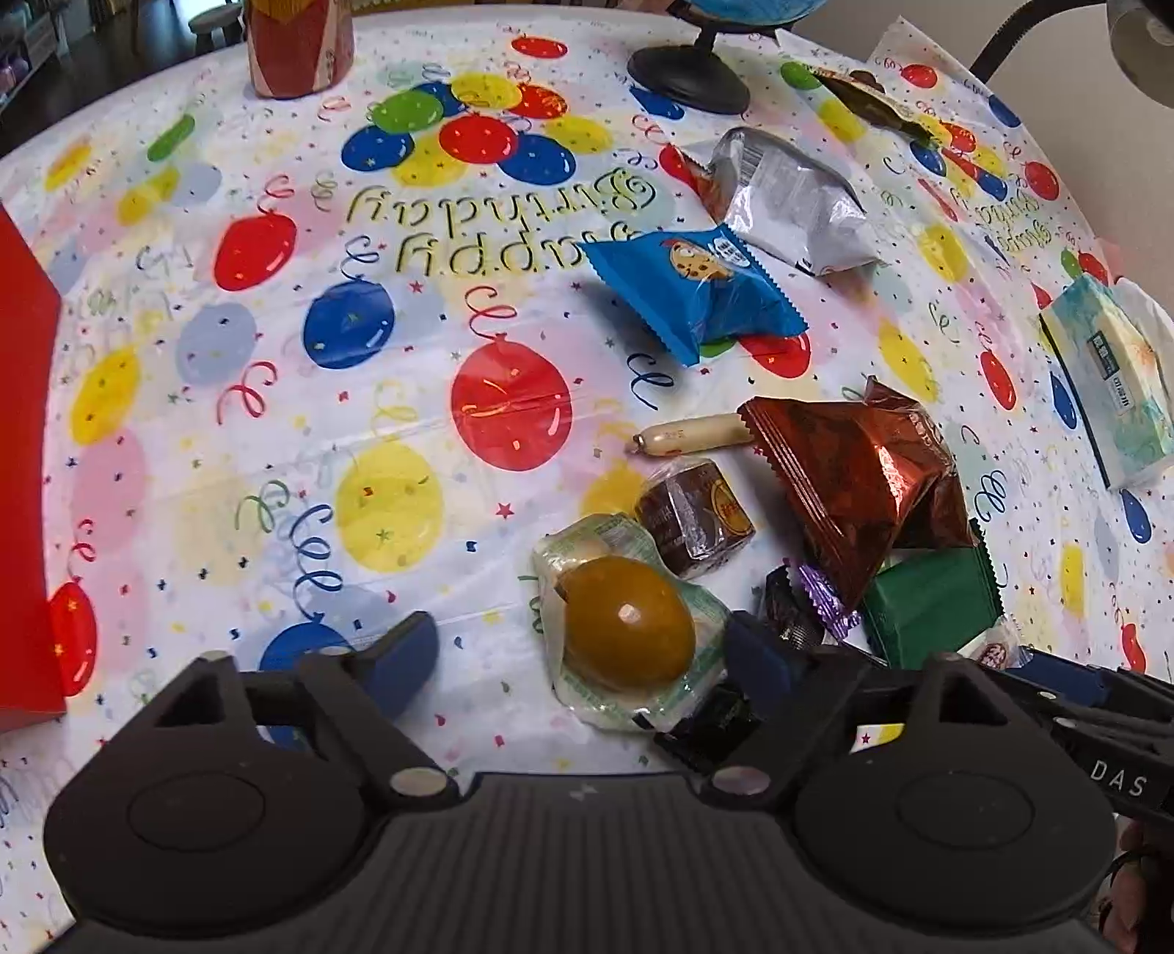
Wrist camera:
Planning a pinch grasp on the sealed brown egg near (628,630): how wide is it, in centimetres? 3.8
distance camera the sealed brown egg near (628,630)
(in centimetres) 15.1
